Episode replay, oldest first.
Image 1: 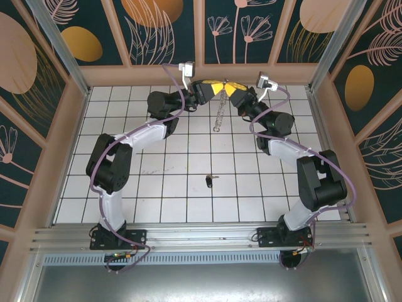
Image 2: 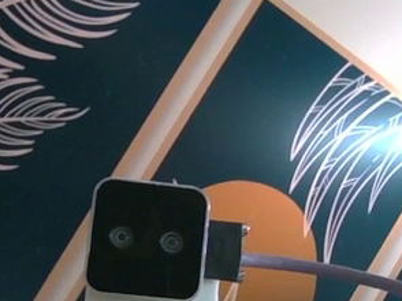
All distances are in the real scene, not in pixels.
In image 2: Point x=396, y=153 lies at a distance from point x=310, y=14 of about 21 cm.
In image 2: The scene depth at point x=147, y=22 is 65 cm.
